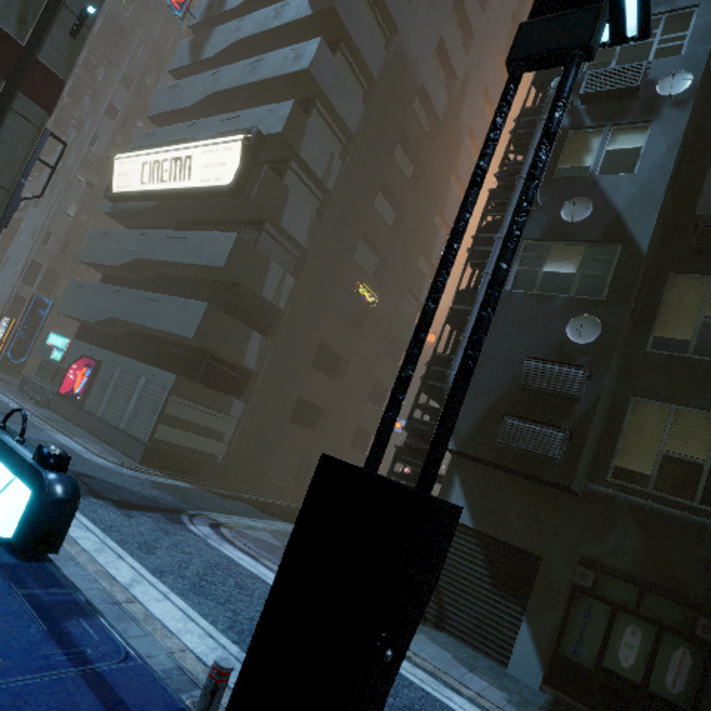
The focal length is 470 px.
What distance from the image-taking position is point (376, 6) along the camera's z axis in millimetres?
23425

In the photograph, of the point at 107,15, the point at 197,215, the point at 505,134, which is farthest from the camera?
the point at 505,134

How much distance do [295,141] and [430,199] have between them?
39.2ft

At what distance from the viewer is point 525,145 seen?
15.1 meters

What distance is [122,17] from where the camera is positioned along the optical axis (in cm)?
4046

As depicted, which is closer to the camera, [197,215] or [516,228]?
[516,228]

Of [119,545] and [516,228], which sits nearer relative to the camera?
[516,228]

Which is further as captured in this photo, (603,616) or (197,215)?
(197,215)

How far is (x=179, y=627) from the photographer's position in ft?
20.5

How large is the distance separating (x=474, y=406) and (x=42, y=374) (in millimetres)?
22585

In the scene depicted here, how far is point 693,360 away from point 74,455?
54.2ft

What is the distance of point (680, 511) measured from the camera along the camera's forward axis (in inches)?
365

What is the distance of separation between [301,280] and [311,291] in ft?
2.97

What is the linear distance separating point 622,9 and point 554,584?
32.6 ft

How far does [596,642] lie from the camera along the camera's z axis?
9671 millimetres

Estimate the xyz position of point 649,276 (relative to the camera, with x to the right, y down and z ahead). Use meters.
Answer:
(6.65, -1.75, 11.52)

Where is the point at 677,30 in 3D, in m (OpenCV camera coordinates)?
(7.33, -7.41, 12.04)

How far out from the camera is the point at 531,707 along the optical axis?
844cm

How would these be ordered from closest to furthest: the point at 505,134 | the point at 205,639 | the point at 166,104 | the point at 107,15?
1. the point at 205,639
2. the point at 166,104
3. the point at 107,15
4. the point at 505,134

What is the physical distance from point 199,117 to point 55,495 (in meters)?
27.0

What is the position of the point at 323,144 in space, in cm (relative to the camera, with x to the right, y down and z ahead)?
(-149, -920, 2147)

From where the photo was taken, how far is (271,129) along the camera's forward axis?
1976 centimetres

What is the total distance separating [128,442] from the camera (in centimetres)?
1718
